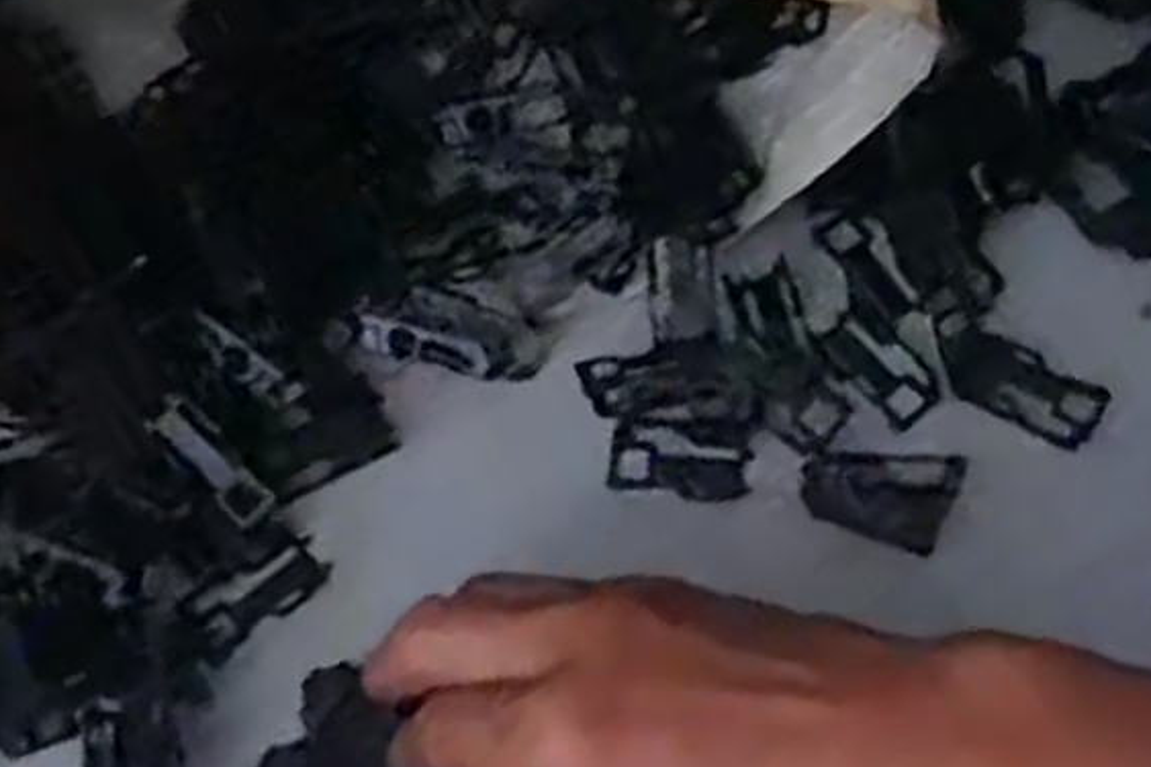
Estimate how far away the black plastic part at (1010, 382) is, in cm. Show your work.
Edge pixels: (933, 325), (1104, 420)
True size ~ 5.4 cm
Size in pixels = sqrt((1104 - 933)**2 + (420 - 325)**2) = 196 px
Focal length ~ 1540 px
Depth = focal length * true size / size in pixels = 1540 * 5.4 / 196 = 42.4 cm
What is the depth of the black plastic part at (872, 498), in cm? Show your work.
Edge pixels: (799, 485), (960, 494)
True size ~ 4.3 cm
Size in pixels = sqrt((960 - 799)**2 + (494 - 485)**2) = 161 px
Depth = focal length * true size / size in pixels = 1540 * 4.3 / 161 = 41.1 cm
